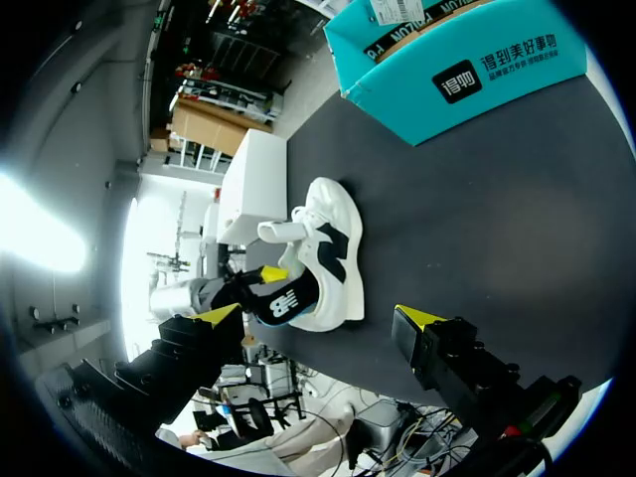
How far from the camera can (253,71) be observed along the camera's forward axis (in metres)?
3.49

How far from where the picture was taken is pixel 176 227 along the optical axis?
3.96 meters

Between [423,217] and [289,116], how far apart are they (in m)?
2.99

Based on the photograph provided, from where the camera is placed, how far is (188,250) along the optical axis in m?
3.87

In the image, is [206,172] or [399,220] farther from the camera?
[206,172]

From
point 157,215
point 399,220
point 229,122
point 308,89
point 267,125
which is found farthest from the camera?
point 157,215

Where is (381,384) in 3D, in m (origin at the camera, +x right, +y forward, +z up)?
(0.106, 0.284, -0.258)

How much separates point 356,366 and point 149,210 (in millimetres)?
5192

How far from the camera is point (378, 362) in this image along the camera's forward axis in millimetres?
300

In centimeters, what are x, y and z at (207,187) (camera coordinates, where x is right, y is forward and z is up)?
(-276.1, 457.0, 115.6)

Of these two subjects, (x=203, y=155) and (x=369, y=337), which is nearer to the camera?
(x=369, y=337)

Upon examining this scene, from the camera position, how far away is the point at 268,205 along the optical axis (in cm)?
57.8

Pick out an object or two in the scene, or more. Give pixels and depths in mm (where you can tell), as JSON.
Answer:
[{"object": "shoe", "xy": [333, 249], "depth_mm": 344}, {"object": "teal shoebox", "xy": [467, 60]}]

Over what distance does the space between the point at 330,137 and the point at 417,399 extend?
574 mm

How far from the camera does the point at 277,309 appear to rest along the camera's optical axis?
0.33m

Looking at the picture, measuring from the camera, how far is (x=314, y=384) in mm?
1553

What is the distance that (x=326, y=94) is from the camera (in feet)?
6.51

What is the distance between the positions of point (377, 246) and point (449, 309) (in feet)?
0.52
